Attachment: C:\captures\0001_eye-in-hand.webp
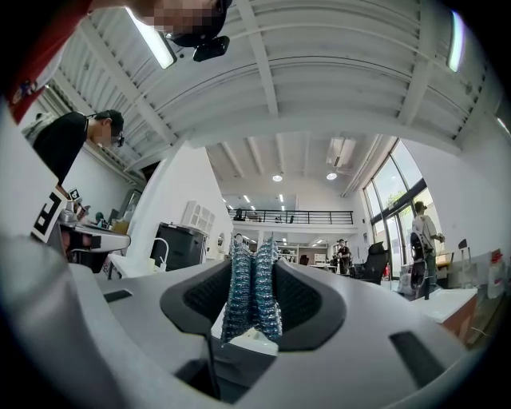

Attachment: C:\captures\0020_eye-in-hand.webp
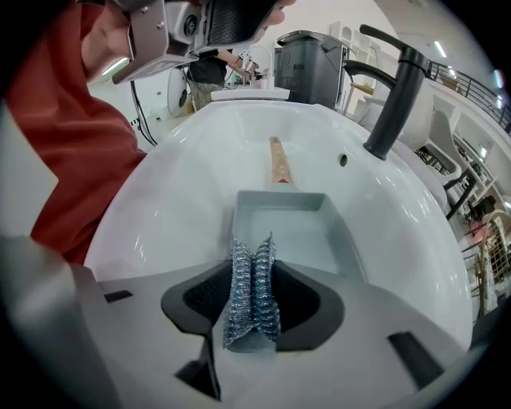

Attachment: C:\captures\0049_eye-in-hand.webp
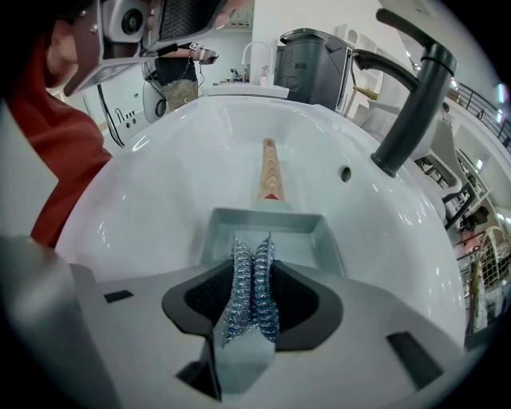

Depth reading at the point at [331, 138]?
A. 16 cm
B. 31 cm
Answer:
A. 16 cm
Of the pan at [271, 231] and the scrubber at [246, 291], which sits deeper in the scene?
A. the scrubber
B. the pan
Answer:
B. the pan
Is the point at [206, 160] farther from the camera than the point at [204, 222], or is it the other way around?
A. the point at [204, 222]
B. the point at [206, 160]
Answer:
B. the point at [206, 160]
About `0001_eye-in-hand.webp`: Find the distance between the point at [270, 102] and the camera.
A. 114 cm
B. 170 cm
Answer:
A. 114 cm
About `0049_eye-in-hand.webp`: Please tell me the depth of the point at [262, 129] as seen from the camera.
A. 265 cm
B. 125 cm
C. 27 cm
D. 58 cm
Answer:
C. 27 cm
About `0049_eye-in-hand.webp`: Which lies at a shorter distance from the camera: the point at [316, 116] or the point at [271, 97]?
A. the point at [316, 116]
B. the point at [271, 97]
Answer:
A. the point at [316, 116]
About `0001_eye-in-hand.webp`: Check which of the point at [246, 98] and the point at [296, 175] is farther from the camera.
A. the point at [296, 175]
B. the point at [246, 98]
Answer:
A. the point at [296, 175]
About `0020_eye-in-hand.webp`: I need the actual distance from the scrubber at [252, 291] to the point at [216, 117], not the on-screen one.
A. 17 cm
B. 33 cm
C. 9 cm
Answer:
B. 33 cm
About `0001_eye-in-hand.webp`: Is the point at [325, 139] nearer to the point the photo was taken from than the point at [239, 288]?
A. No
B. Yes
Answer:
A. No
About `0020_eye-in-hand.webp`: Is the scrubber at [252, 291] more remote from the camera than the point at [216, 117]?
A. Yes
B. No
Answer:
B. No
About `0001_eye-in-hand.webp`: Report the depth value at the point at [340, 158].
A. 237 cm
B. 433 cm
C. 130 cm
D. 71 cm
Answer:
B. 433 cm
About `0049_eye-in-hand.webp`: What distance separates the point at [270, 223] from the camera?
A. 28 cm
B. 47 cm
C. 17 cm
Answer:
C. 17 cm
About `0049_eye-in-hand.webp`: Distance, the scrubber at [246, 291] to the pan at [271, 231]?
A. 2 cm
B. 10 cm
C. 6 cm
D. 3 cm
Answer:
B. 10 cm
